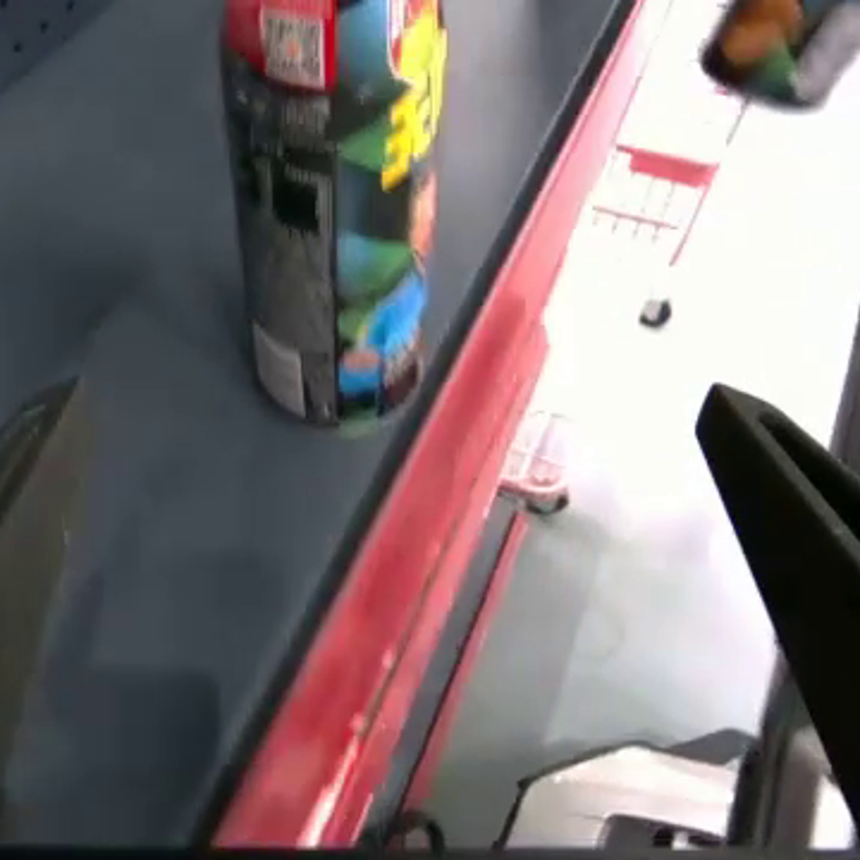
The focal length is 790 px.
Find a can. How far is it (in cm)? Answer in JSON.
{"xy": [330, 60], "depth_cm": 19.5}
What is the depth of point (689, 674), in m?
1.191
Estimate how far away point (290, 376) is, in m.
0.285
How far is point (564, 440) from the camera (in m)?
1.351
